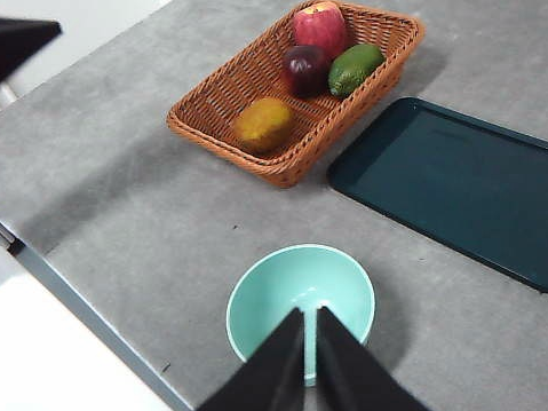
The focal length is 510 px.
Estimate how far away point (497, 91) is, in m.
0.608
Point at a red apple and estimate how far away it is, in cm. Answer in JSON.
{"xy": [319, 26], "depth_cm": 63.7}
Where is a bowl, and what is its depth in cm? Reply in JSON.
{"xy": [310, 276], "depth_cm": 44.7}
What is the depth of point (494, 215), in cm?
49.1
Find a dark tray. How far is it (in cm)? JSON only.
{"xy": [529, 206], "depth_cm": 49.1}
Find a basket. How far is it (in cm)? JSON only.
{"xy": [203, 116], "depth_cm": 62.0}
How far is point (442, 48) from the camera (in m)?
0.682
